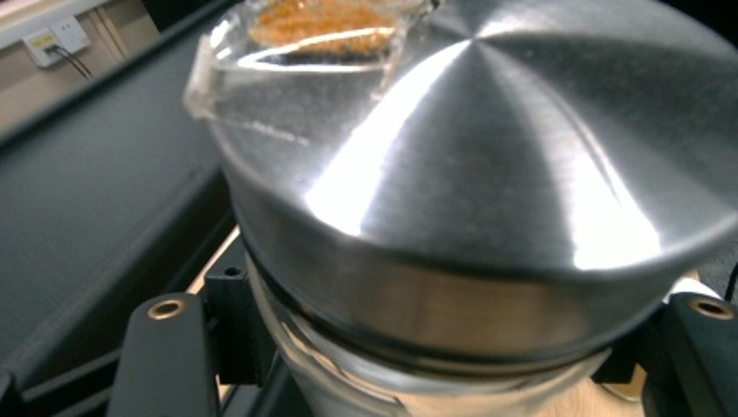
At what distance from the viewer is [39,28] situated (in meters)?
1.131

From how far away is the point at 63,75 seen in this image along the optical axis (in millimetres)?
1228

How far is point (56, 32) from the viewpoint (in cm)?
116.5

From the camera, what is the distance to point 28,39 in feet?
3.680

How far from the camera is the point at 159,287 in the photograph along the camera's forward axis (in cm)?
27.0

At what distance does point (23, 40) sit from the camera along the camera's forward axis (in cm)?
112.1
